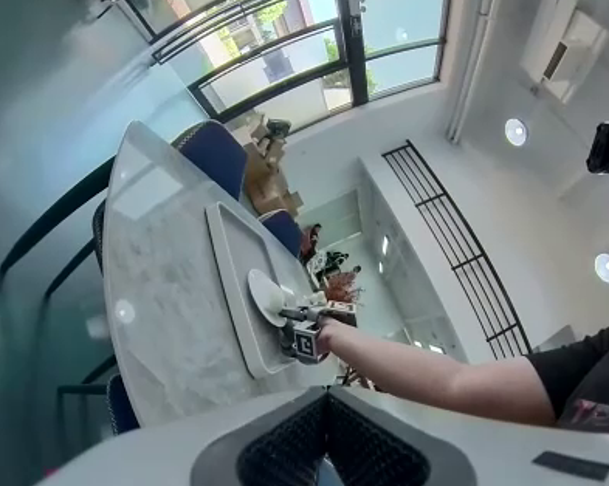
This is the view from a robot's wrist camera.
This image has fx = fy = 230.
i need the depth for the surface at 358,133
437.2 cm

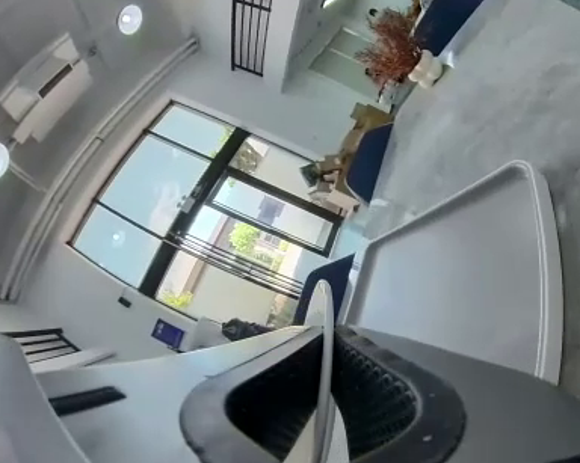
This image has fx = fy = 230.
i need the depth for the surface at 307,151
409.1 cm

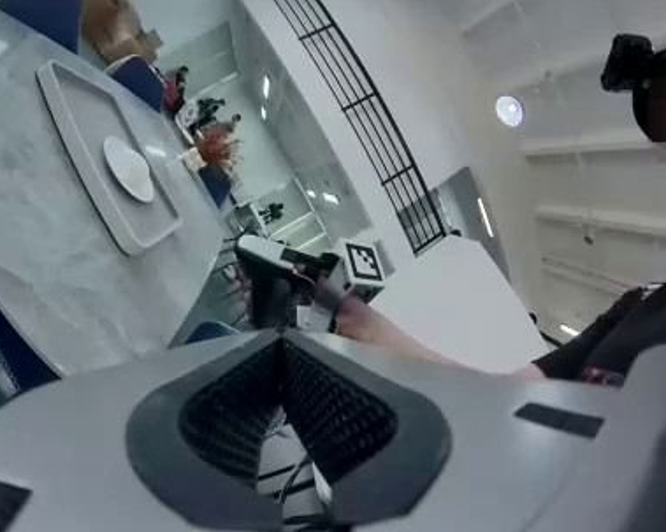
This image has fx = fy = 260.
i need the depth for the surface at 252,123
487.4 cm

